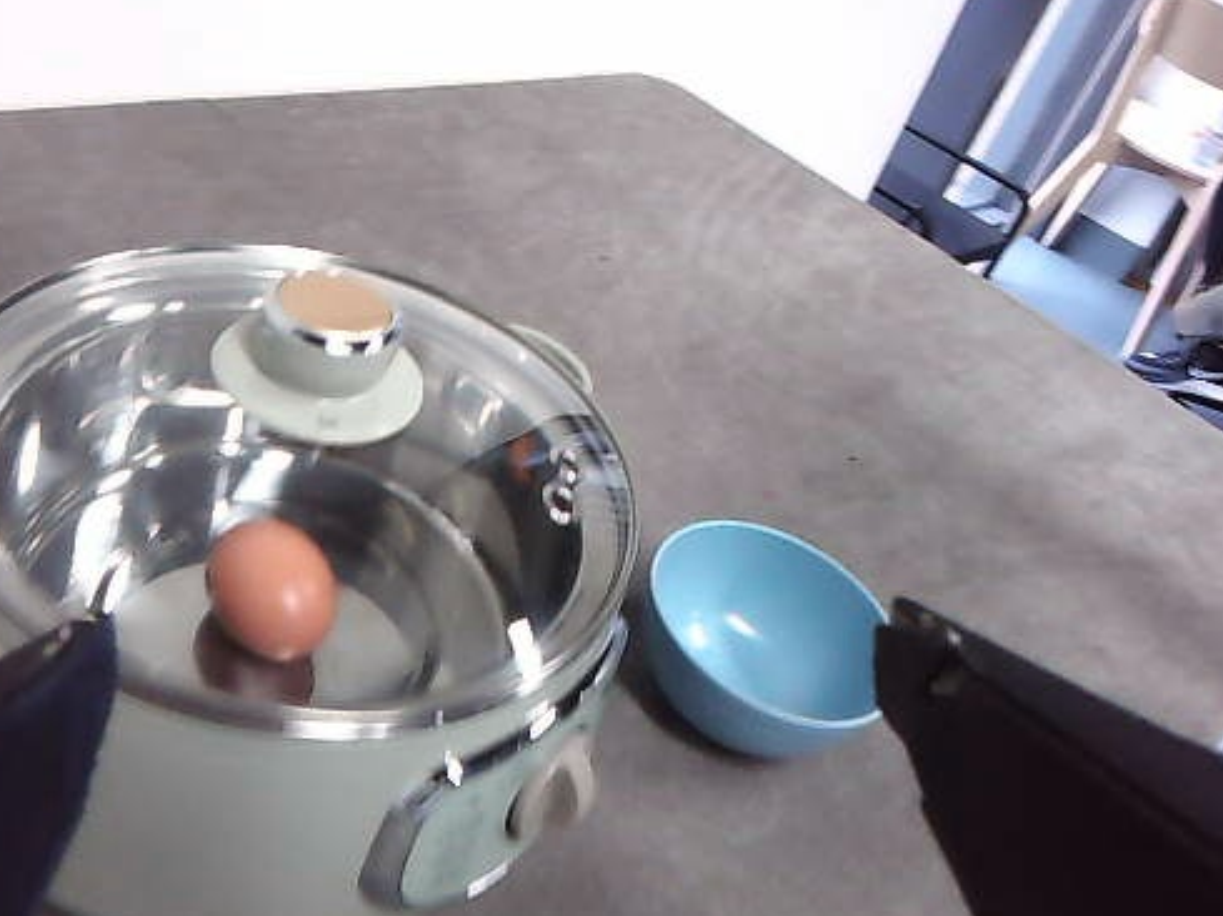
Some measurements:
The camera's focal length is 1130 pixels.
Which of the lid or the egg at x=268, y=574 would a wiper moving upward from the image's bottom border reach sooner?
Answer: the egg
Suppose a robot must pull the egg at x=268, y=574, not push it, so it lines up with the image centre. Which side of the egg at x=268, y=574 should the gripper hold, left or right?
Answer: right
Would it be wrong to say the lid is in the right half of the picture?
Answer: yes
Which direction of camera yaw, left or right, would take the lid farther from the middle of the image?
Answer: right
